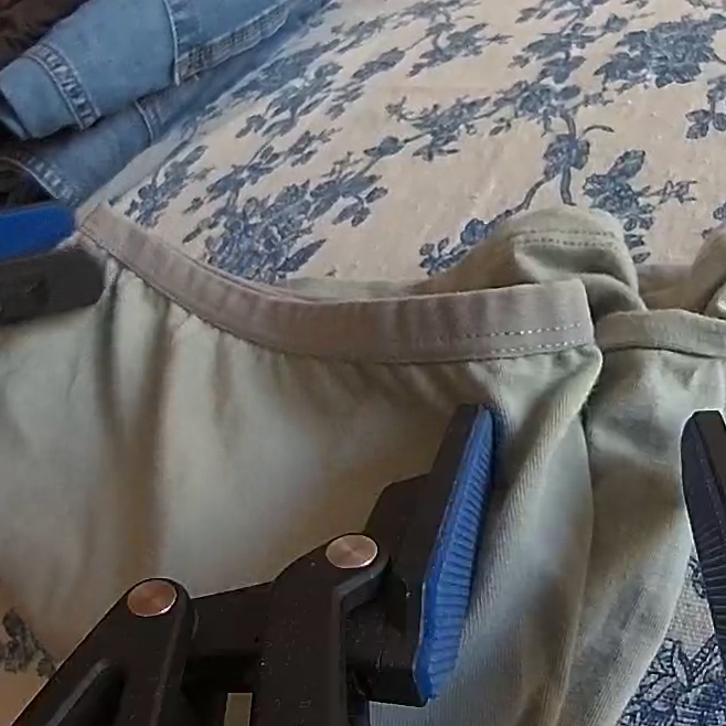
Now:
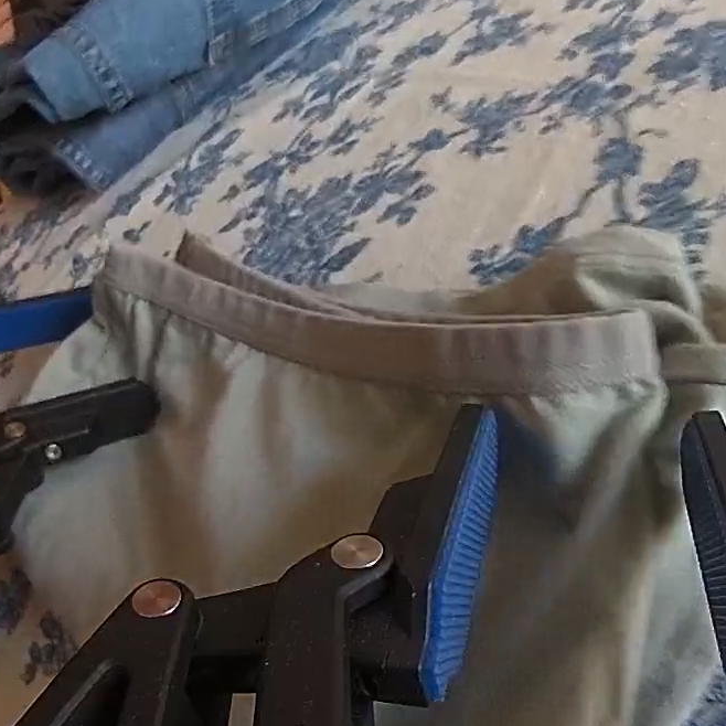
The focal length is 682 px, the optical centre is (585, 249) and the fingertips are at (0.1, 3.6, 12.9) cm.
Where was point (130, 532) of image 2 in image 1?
[88, 517]
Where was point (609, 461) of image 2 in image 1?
[547, 426]
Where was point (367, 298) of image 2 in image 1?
[321, 289]
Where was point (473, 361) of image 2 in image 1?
[414, 331]
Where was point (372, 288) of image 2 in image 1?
[326, 281]
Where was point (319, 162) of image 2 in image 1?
[279, 172]
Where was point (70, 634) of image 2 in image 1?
[32, 629]
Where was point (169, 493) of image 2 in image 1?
[128, 481]
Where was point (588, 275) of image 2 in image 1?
[526, 252]
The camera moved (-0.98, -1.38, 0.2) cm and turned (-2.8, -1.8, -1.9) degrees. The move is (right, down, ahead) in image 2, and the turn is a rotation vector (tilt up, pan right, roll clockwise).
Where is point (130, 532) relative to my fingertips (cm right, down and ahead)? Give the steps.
Match in image 1: (88, 517)
Lens distortion: large, but it has little effect on this depth
Corrected for the turn = (88, 517) rotated by (2.8, 1.8, 1.9) degrees = (120, 458)
Parallax in y = 458 − 532 = -74 px
Pixels from centre = 458 − 249 = 209 px
Depth = (focal length × move down − pixels from centre × move ahead) / parallax = (682 × (-1.38) − 209 × 0.2) / (-74) = (-941.16 − 41.8) / (-74) = -982.96 / (-74) = 13.3 cm
Right of the camera ≈ -11.5 cm
Down from the camera ≈ 7.2 cm
From the fingertips = (right, down, depth) − fingertips = (-11.5, 7.2, 13.3) − (0.1, 3.6, 12.9) = (-11.6, 3.6, 0.4) cm
Between the fingers? no
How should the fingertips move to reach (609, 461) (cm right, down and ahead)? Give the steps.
Match in image 1: (547, 426)
Lens distortion: small
Corrected for the turn = (547, 426) rotated by (2.8, 1.8, 1.9) degrees = (564, 390)
Parallax in y = 390 − 461 = -71 px
Pixels from centre = 390 − 249 = 141 px
Depth = (focal length × move down − pixels from centre × move ahead) / parallax = (682 × (-1.38) − 141 × 0.2) / (-71) = (-941.16 − 28.2) / (-71) = -969.36 / (-71) = 13.7 cm
Right of the camera ≈ 0.5 cm
Down from the camera ≈ 4.4 cm
From the fingertips = (right, down, depth) − fingertips = (0.5, 4.4, 13.7) − (0.1, 3.6, 12.9) = (0.4, 0.8, 0.8) cm
Between the fingers? yes
